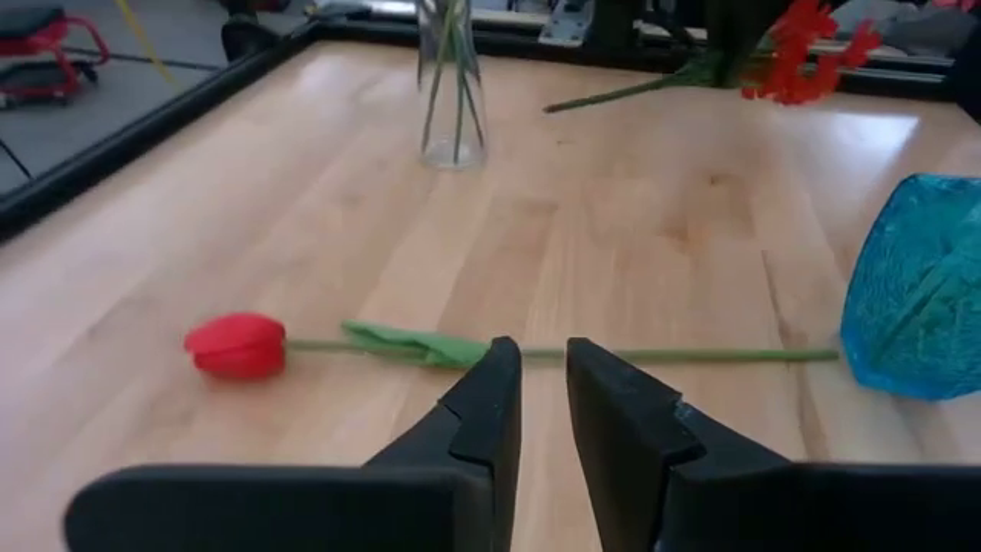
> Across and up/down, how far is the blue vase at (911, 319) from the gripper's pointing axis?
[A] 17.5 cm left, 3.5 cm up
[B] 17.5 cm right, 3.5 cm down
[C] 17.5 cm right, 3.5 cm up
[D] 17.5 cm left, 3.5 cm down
B
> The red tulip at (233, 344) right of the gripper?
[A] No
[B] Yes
A
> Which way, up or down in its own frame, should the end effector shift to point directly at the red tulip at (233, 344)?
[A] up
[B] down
B
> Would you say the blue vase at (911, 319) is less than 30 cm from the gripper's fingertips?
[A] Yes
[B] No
A
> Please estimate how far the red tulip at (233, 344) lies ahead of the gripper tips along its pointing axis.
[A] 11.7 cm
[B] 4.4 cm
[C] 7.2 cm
A
